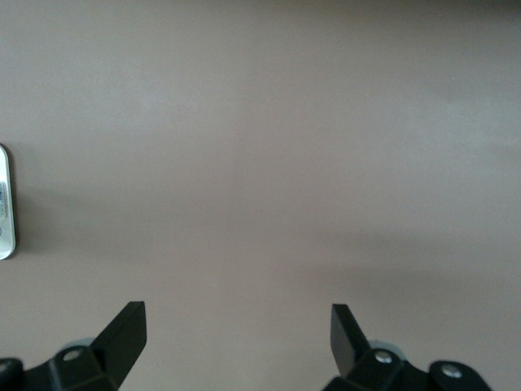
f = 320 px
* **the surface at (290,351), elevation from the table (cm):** 0.0
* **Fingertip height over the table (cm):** 41.1
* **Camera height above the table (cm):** 56.4
